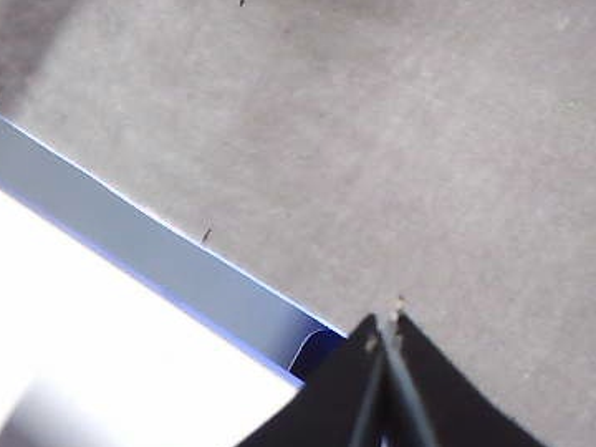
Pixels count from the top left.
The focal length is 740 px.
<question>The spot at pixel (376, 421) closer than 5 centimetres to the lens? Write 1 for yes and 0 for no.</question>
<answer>0</answer>
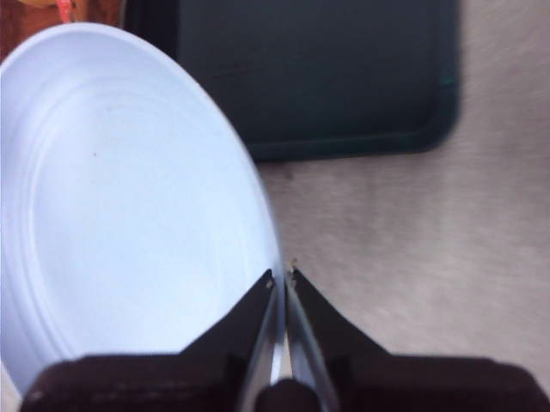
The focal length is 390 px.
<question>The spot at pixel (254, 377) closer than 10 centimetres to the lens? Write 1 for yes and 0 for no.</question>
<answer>1</answer>
